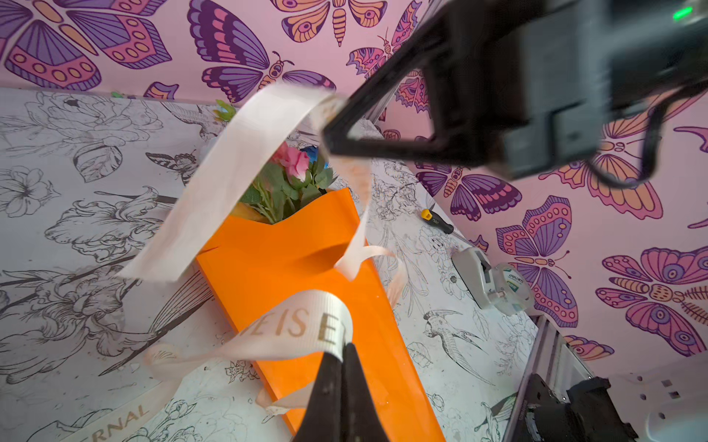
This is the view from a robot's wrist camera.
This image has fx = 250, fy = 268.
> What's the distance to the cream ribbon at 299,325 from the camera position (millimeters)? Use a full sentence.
Seen from the camera, the cream ribbon at 299,325 lies at a depth of 86 mm.
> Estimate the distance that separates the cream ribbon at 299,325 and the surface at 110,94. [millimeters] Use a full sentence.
As the crow flies, the cream ribbon at 299,325 to the surface at 110,94 is 538 mm.
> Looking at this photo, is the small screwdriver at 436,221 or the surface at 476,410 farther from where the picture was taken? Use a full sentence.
From the camera's viewpoint, the farther of the small screwdriver at 436,221 and the surface at 476,410 is the small screwdriver at 436,221.
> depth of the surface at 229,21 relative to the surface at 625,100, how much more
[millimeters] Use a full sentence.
Compared with the surface at 625,100, the surface at 229,21 is farther from the lens by 339 mm.
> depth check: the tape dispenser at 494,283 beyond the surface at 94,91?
yes
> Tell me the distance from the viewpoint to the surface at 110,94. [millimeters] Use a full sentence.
The depth of the surface at 110,94 is 411 mm.
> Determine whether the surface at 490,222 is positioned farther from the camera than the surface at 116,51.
yes
